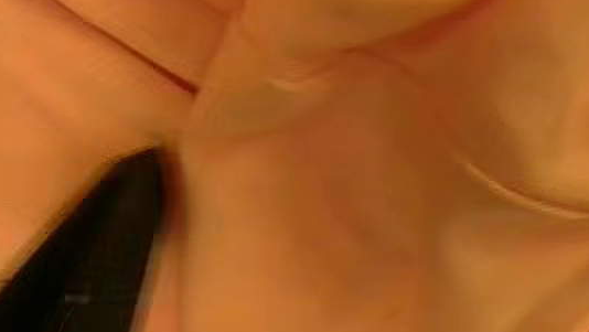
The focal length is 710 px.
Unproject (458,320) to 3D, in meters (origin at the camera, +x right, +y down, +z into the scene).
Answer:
(0.028, 0.027, 0.120)

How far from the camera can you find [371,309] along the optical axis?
0.13 meters

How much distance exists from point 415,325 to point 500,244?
0.02m

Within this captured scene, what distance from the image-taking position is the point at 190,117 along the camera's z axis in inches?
4.78

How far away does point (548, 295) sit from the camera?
11.7 cm

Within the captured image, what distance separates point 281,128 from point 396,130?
0.02 metres

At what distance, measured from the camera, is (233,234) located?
0.412 feet

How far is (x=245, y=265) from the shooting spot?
0.419 feet

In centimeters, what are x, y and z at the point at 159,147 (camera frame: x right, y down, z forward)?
(-2.2, -0.3, 12.3)

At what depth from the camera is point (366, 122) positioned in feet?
0.38

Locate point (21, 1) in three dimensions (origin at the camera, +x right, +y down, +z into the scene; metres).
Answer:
(-0.042, -0.026, 0.118)

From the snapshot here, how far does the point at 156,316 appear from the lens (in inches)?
5.35

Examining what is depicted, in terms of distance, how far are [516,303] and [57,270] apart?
0.07 m

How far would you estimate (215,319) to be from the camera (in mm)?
131

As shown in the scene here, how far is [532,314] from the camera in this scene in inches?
4.63
